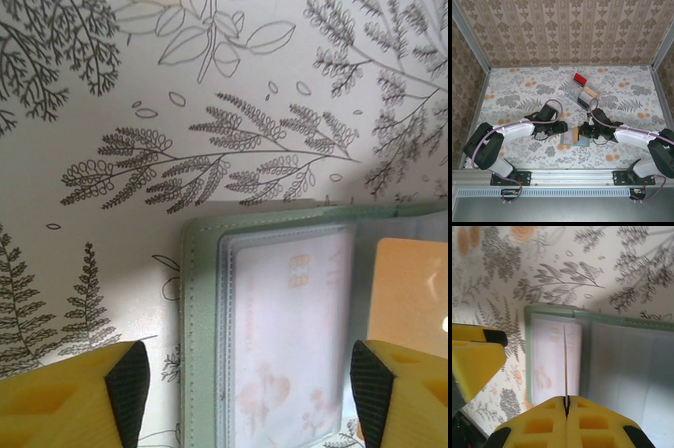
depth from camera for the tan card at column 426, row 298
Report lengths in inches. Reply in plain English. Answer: Looks like 4.9 in.
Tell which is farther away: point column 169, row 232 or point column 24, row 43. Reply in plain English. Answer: It's point column 169, row 232.
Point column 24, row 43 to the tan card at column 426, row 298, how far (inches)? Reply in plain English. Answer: Looks like 5.6 in.
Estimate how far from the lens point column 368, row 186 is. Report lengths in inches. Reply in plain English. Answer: Point column 368, row 186 sits about 6.0 in away.
